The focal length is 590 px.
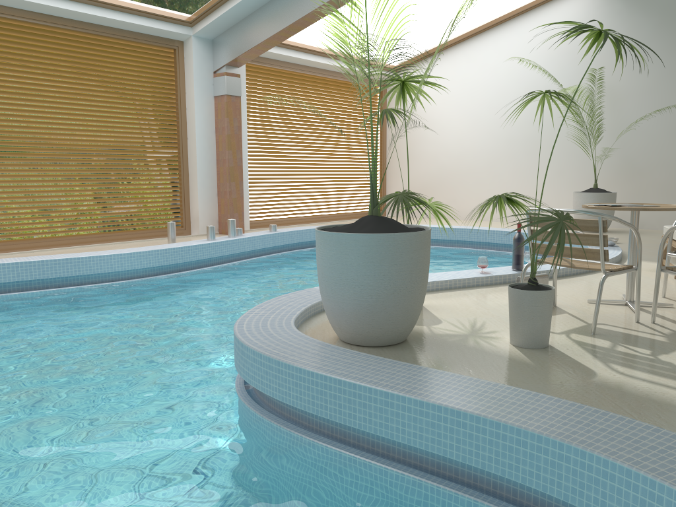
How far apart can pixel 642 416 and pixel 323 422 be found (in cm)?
135

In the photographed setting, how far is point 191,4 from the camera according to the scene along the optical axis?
19111 millimetres

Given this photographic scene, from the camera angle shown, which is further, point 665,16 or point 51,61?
point 665,16

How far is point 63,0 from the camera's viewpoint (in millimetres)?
7418

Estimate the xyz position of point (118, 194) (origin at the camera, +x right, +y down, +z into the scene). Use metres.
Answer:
(-3.26, -0.88, 8.69)

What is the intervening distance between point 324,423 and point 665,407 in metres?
1.45

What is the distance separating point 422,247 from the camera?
3149mm

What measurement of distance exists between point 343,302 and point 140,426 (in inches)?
46.7

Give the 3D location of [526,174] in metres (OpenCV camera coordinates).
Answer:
(3.61, -1.51, 11.22)

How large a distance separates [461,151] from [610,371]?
9.70 meters

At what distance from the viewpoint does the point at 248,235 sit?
8.56 metres

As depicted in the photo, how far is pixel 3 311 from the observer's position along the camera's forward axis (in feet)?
17.4

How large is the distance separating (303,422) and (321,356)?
340 millimetres

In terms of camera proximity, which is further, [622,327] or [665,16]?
[665,16]

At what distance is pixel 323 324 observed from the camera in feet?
12.3

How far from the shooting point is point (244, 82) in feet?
31.9

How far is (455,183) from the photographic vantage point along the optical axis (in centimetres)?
1222

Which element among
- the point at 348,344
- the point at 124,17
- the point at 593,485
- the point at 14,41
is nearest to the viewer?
the point at 593,485

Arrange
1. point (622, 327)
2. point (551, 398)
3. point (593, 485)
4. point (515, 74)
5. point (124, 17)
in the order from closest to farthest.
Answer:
1. point (593, 485)
2. point (551, 398)
3. point (622, 327)
4. point (124, 17)
5. point (515, 74)

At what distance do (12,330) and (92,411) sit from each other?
2087 mm

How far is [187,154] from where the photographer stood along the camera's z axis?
927 cm

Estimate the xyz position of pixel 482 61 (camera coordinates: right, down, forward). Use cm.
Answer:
(286, -380, 1155)

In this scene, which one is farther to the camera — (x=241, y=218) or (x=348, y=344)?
(x=241, y=218)
